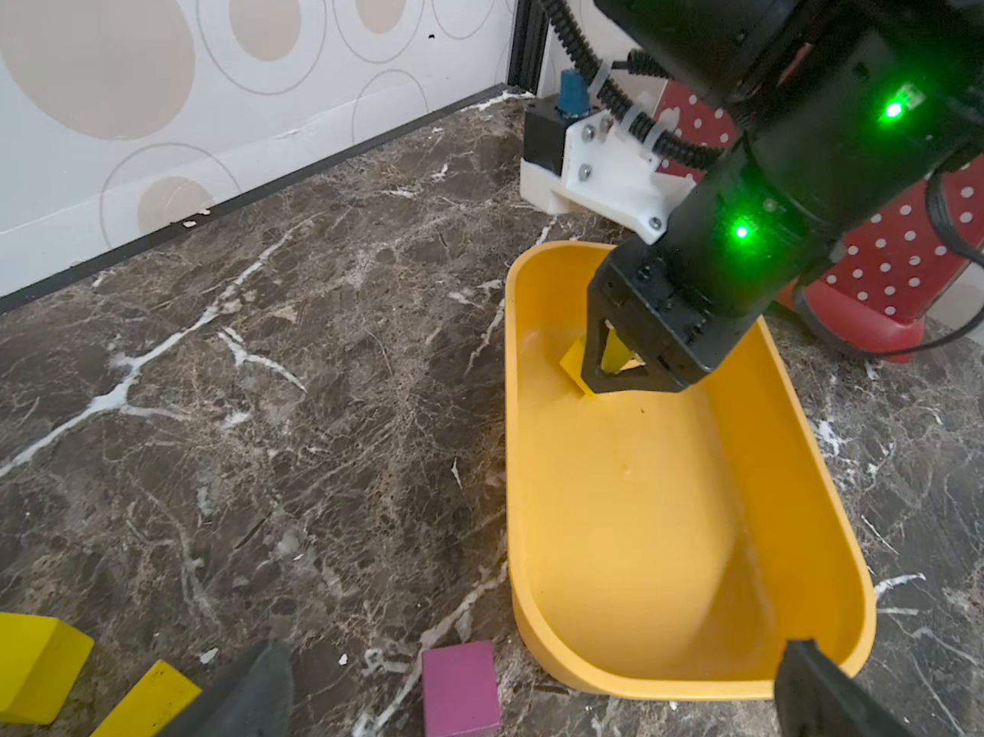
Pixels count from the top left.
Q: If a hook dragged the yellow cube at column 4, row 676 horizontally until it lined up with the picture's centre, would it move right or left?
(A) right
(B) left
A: A
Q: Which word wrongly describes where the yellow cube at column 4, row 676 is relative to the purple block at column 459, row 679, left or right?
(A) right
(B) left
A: A
